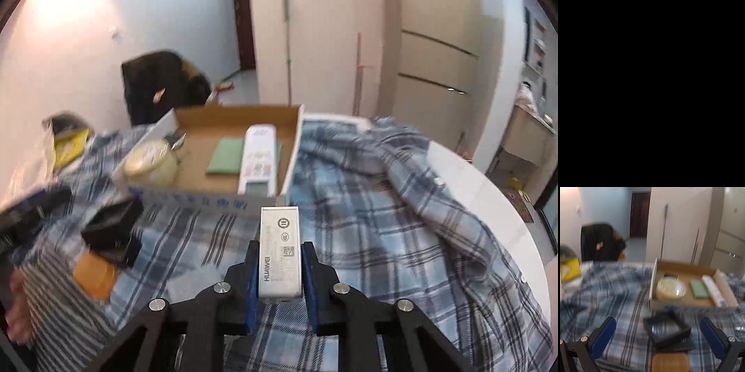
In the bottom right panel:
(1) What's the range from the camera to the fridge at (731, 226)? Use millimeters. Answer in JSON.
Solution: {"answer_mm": 834}
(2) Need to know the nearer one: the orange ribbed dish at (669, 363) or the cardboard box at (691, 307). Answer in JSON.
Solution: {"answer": "orange ribbed dish"}
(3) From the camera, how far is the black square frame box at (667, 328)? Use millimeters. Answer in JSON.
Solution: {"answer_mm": 190}
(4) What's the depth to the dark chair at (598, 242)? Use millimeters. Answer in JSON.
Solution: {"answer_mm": 1176}
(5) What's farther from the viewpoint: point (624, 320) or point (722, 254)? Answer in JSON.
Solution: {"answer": "point (722, 254)"}
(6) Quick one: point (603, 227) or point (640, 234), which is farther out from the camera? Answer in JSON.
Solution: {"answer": "point (640, 234)"}
